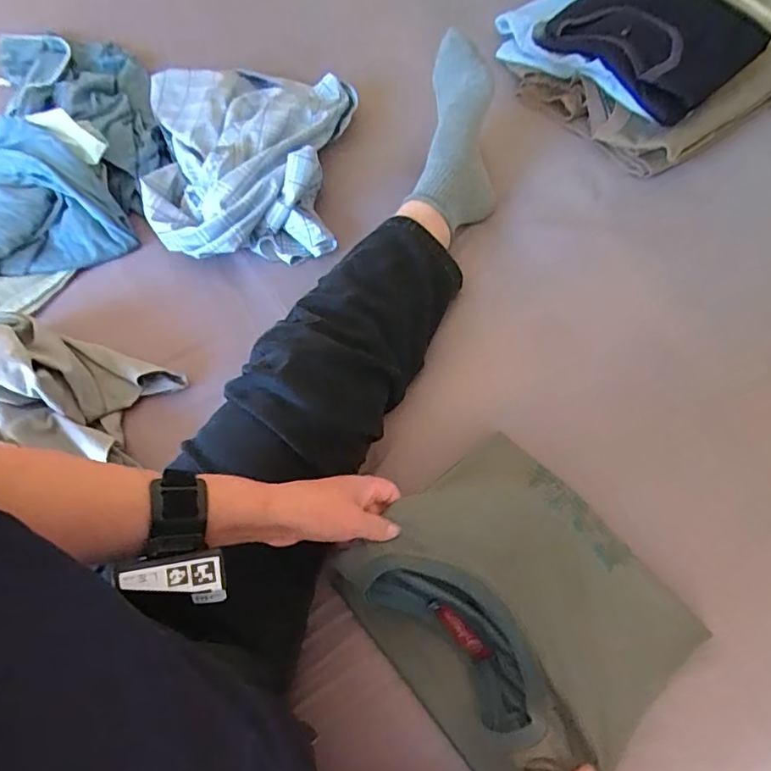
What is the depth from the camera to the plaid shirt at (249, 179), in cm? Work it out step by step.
Opposite edges: (149, 100), (358, 100)
True span across the line of sight ~ 30.2 cm
Span in pixels = 358 - 149 = 209 px
Focal length ~ 530 px
Distance = focal length * true span / span in pixels = 530 * 30.2 / 209 = 76.6 cm
